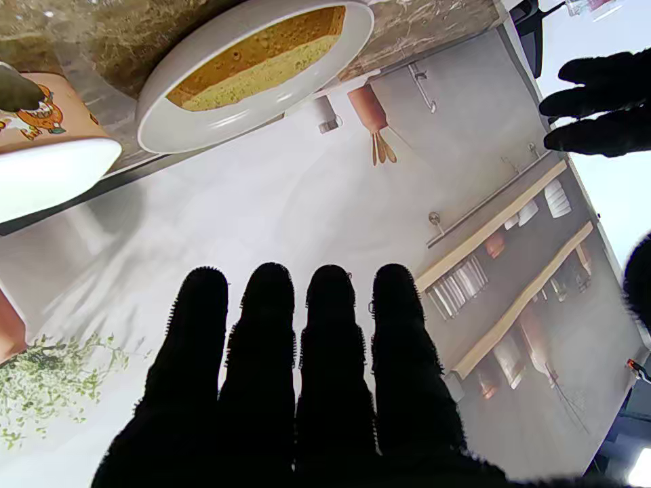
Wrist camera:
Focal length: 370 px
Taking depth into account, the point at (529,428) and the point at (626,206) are one hundred forty-four centimetres apart.
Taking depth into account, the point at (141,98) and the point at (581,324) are one hundred sixteen centimetres apart.
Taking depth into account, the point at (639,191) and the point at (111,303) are two hundred sixteen centimetres apart.
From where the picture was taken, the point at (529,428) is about eighty-seven centimetres away.
